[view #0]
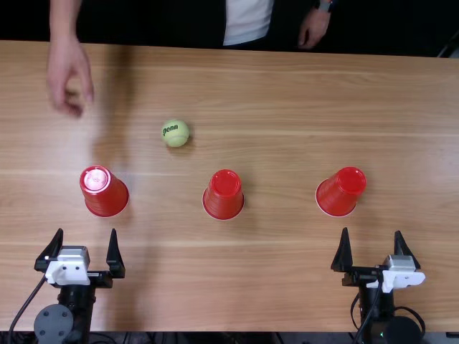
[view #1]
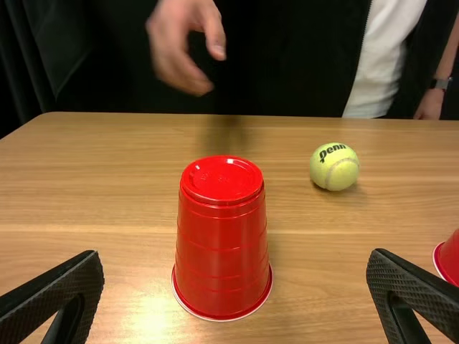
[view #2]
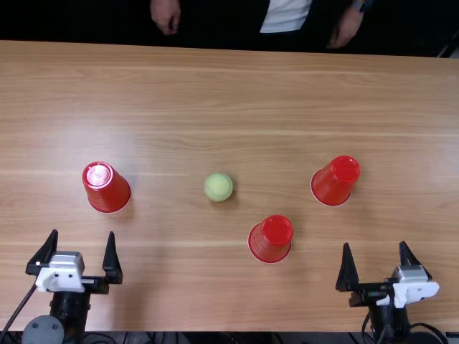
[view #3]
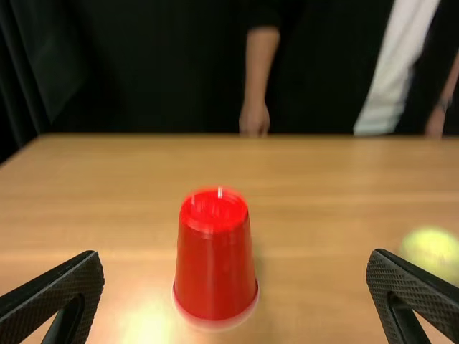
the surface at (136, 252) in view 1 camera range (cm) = 28.9
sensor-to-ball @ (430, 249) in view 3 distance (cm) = 30.4
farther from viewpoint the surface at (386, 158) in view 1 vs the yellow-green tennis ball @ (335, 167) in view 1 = surface at (386, 158) in view 1
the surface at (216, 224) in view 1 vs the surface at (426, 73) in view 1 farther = surface at (426, 73) in view 1
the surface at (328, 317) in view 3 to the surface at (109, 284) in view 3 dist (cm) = 24.0
